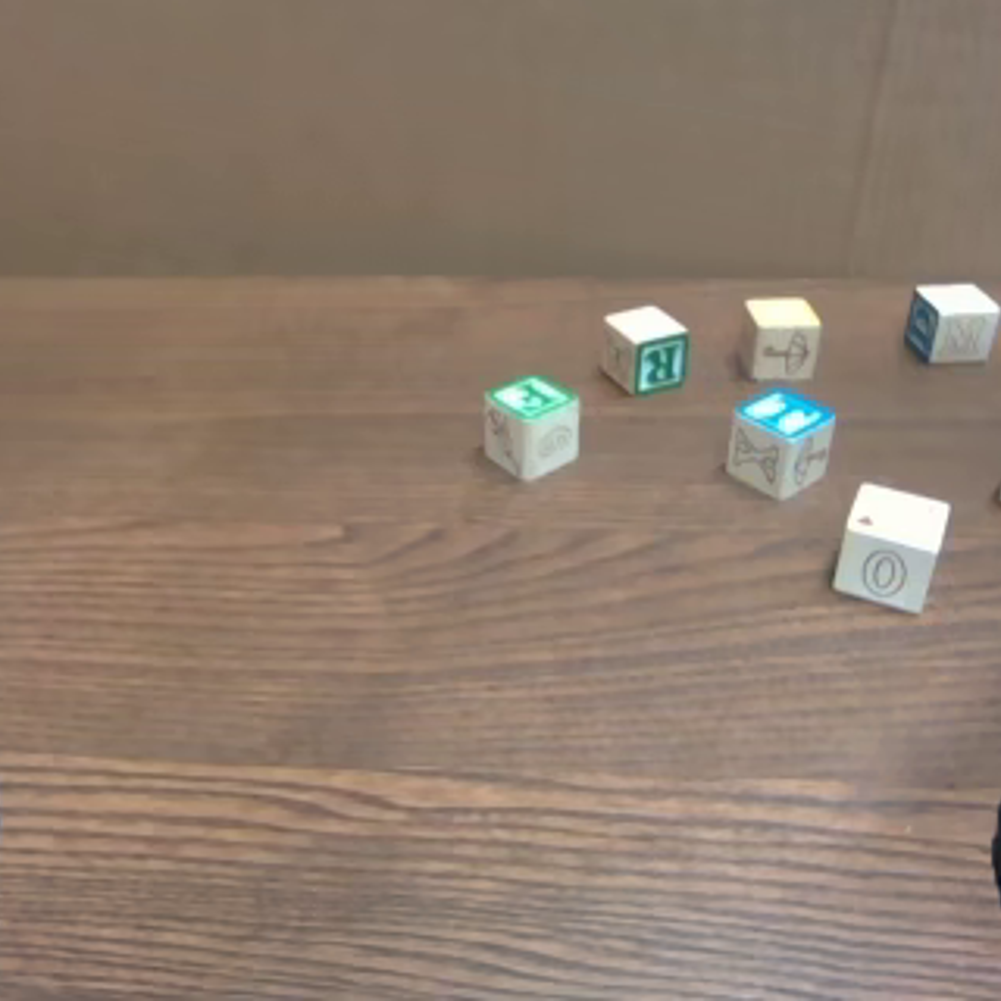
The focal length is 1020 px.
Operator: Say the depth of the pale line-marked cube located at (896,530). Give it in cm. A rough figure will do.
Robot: The pale line-marked cube located at (896,530) sits 34 cm from the camera.
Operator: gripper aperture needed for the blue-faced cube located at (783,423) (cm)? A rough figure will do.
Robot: To grasp the blue-faced cube located at (783,423), the gripper must open about 4 cm.
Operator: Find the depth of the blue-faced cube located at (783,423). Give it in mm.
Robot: The depth of the blue-faced cube located at (783,423) is 403 mm.
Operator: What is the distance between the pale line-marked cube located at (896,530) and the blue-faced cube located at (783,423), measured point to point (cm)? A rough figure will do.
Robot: The vector from the pale line-marked cube located at (896,530) to the blue-faced cube located at (783,423) has a length of 7 cm.
